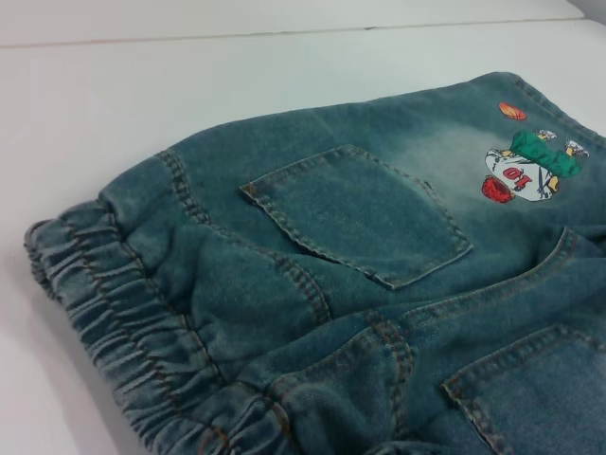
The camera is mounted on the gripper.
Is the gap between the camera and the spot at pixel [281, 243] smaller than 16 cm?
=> No.
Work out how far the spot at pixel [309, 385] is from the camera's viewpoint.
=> 24.5 cm.
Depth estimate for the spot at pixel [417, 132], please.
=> Estimated at 45.5 cm.
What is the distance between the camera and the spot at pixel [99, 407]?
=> Approximately 23.5 cm.
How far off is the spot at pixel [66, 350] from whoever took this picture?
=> Estimated at 24.8 cm.
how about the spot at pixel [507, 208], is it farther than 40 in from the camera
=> No.
